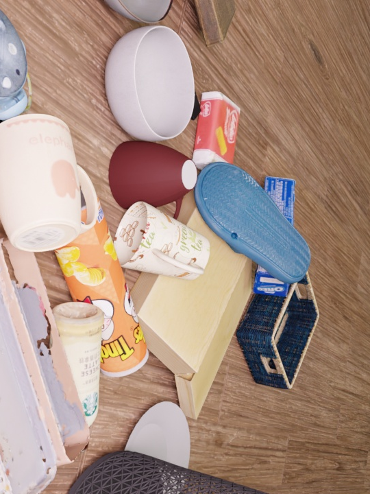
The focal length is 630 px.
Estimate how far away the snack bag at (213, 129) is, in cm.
94.2
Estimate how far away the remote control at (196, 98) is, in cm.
87.5
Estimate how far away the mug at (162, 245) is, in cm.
74.4
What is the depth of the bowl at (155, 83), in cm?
75.6
